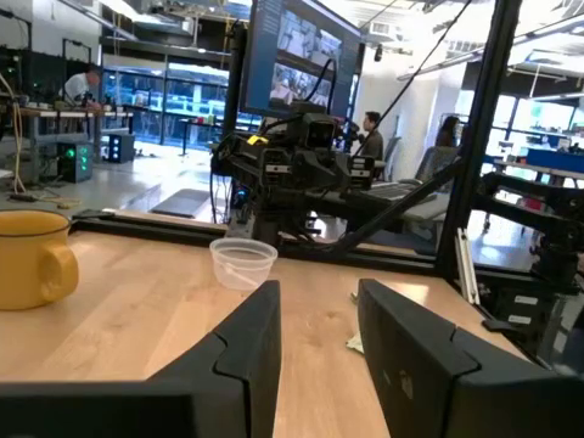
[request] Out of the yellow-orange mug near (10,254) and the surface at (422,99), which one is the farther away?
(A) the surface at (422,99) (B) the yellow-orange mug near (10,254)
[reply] (A)
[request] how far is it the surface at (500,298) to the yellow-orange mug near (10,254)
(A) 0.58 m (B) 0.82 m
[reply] (B)
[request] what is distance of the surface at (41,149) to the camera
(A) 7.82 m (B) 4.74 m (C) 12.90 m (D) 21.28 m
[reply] (B)
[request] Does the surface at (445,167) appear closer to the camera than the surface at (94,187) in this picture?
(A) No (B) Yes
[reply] (B)
